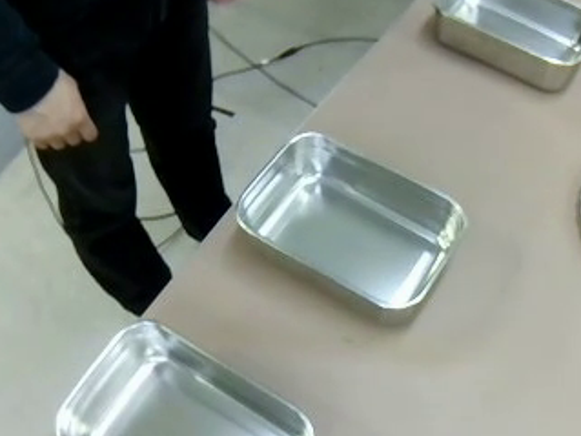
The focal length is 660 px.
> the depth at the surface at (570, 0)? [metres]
0.827 metres
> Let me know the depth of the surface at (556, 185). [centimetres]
65.4 centimetres
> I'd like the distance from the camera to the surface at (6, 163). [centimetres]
189.4 centimetres
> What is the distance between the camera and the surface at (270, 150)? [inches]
72.5 inches
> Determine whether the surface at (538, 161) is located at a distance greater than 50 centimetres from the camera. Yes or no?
yes
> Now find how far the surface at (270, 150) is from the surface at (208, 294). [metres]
1.270 metres
